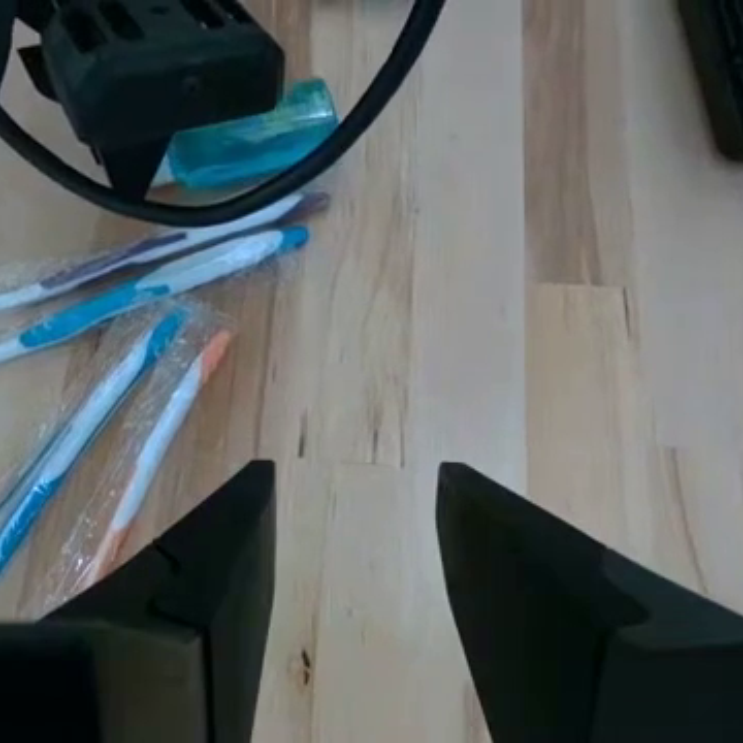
Operator: If this photo were printed and then turned round through a full circle, which side would the white-and-blue toothbrush at column 38, row 486 be on, left or right?
A. left
B. right
Robot: A.
Operator: Putting the bottle at column 225, row 153 and the white-and-blue toothbrush at column 38, row 486 in a lunchbox without changing their sideways order in the image, on which side does the bottle at column 225, row 153 end up: right or left?
A. right
B. left
Robot: A.
